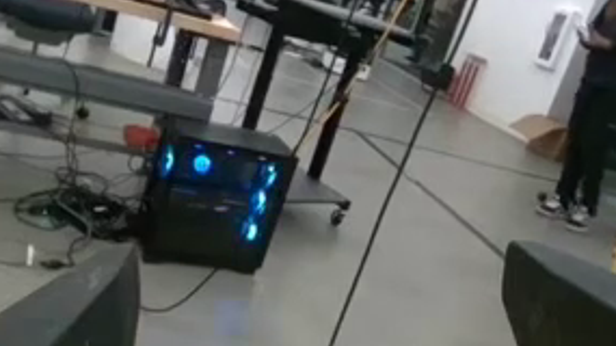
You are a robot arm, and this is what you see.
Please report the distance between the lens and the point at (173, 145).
250 centimeters.
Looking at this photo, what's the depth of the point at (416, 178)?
465 centimeters.
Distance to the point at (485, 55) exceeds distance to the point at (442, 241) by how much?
234 centimeters.
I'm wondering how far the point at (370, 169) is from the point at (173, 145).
206 centimeters.
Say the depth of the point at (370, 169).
437 centimeters.
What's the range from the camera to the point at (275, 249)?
299 centimeters.
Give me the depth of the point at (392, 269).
316 centimeters.
